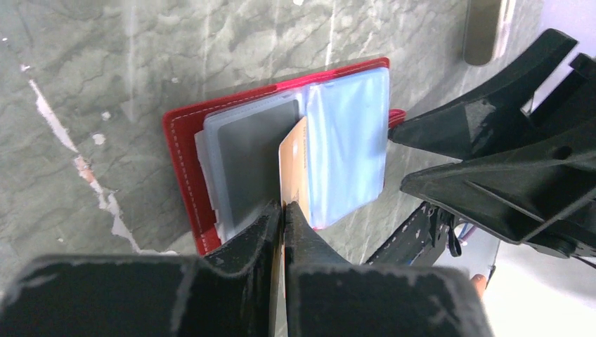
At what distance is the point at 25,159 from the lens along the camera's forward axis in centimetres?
9.8

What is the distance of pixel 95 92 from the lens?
0.344ft

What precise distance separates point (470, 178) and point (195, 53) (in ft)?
0.534

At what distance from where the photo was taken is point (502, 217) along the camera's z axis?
0.192 m

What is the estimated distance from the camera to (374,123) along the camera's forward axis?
0.677 feet

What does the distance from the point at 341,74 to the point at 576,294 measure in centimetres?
100.0

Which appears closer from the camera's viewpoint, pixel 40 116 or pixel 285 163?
pixel 40 116

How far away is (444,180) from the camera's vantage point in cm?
18.1

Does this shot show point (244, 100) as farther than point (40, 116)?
Yes

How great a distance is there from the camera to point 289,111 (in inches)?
6.31

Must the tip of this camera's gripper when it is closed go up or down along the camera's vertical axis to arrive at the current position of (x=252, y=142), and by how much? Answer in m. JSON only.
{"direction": "up", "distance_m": 0.031}

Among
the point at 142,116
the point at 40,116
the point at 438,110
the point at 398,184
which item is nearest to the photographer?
the point at 40,116

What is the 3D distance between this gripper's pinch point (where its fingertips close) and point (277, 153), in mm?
30

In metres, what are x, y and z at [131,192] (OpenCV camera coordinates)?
(-0.067, 0.009, 0.123)

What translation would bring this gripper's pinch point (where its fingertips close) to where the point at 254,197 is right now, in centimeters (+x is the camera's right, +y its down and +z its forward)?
(-1.6, -0.3, 1.1)

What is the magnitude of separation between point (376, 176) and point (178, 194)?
14.2 cm

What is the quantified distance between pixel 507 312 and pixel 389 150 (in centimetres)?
89.1

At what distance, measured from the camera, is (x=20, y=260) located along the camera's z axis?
10.4cm

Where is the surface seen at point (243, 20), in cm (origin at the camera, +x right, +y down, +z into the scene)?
(-2.4, -6.7, 13.4)

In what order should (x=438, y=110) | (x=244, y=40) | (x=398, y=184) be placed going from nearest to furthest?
(x=244, y=40) → (x=438, y=110) → (x=398, y=184)

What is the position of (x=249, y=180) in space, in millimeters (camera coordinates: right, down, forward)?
(-24, 5, 154)

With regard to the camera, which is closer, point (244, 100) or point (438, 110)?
point (244, 100)

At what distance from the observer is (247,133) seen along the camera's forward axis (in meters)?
0.146

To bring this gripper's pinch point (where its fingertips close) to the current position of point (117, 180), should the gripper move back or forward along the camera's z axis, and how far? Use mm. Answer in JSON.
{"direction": "back", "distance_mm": 31}

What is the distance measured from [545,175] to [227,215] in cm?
17.8

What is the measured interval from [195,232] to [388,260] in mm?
231

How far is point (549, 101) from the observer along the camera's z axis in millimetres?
202
